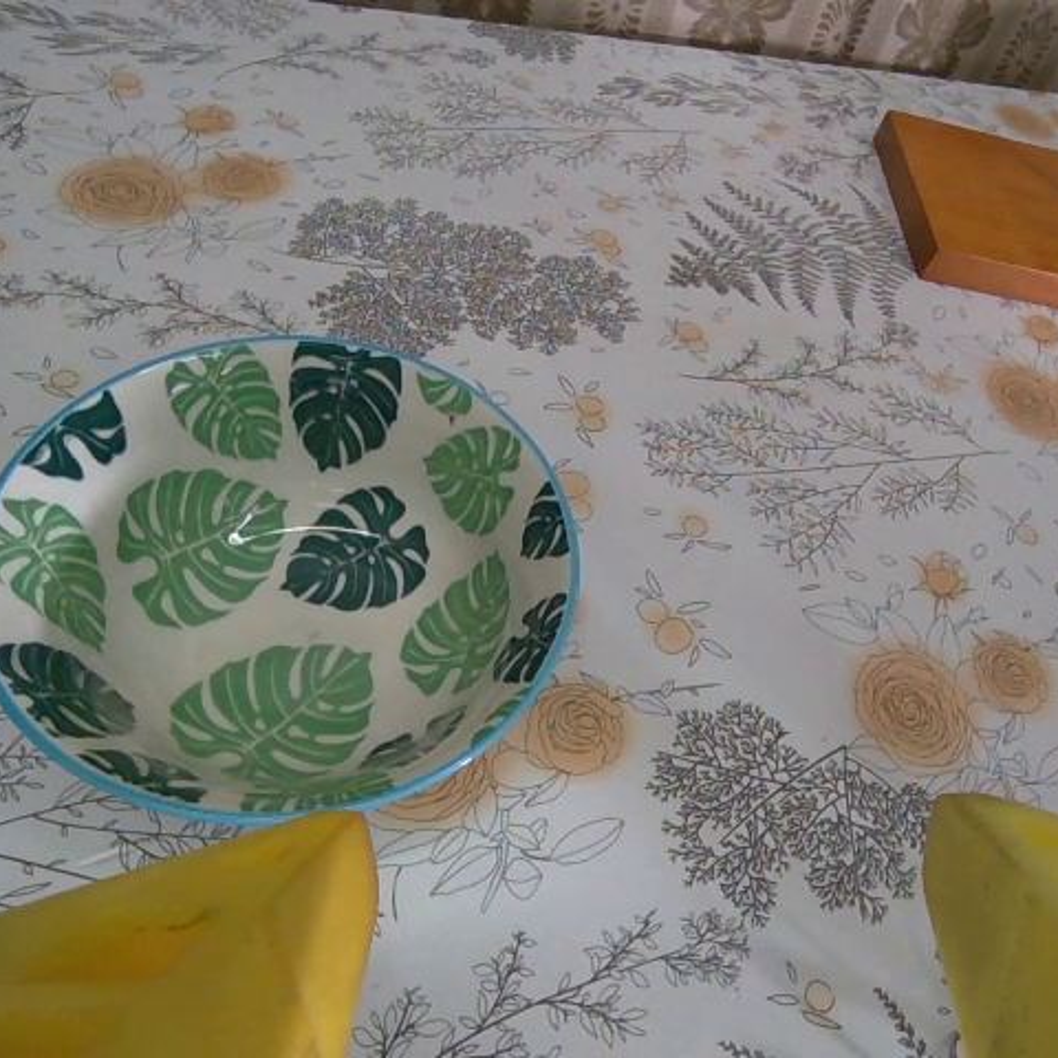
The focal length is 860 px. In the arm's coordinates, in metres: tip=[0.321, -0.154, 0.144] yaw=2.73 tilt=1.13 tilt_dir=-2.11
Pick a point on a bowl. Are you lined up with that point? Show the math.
Bowl: pixel (54, 552)
Spot straight below the gripper: (506, 1024)
Offset right in the picture ~ -0.111 m
Offset up in the picture ~ 0.078 m
Picture right, in the arm's axes = (cos(yaw), sin(yaw)) = (cos(2.73), sin(2.73)) = (-0.916, 0.400)
Picture up, in the arm's axes = (-sin(yaw), cos(yaw)) = (-0.400, -0.916)
Move = offset right * picture right + offset up * picture up = -0.111 * (-0.916, 0.400) + 0.078 * (-0.400, -0.916) = (0.070, -0.116) m
Target = tip + move = (0.321, -0.154) + (0.070, -0.116) = (0.391, -0.270) m
Length of the move = sqrt(0.070**2 + (-0.116)**2) = 0.135 m
Lined up (within 0.02 m)? 0.135 >= 0.02, so no
